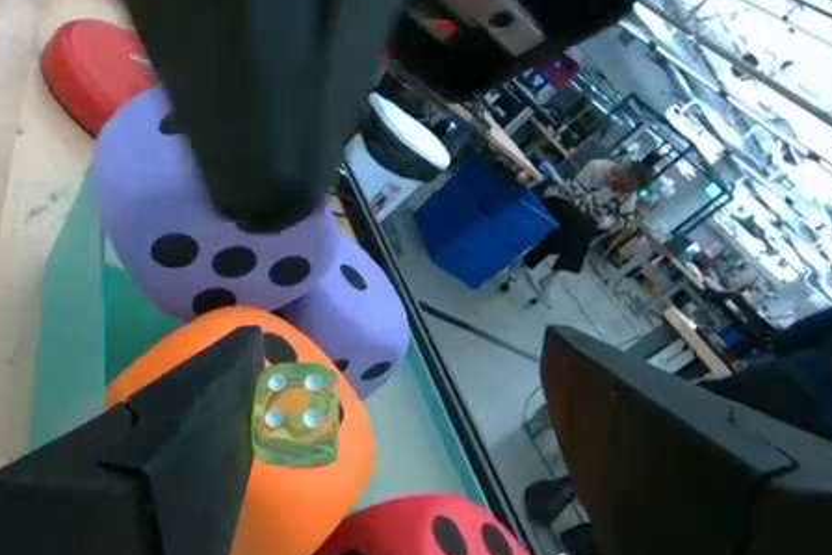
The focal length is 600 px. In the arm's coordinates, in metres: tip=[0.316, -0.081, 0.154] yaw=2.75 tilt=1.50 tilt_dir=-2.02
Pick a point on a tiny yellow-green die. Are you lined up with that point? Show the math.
Tiny yellow-green die: pixel (299, 414)
Where the gripper would land if lowered vertically: below the image
Gap right in the image ≈ -0.010 m
Gap up in the image ≈ -0.012 m (measured in the arm's xy plane; from this camera angle, the point appears above the landing spot)
Image right, in the arm's axes = (cos(yaw), sin(yaw)) = (cos(2.75), sin(2.75)) = (-0.924, 0.382)
Image up, in the arm's axes = (-sin(yaw), cos(yaw)) = (-0.382, -0.924)
Move = gap right × image right + gap up × image up = -0.010 × (-0.924, 0.382) + (-0.012) × (-0.382, -0.924) = (0.014, 0.007) m
Goal = tip + move = (0.316, -0.081) + (0.014, 0.007) = (0.330, -0.074) m
Distance to move = √(0.014² + 0.007²) = 0.016 m
Lined up (within 0.02 m)? 0.016 < 0.02, so yes
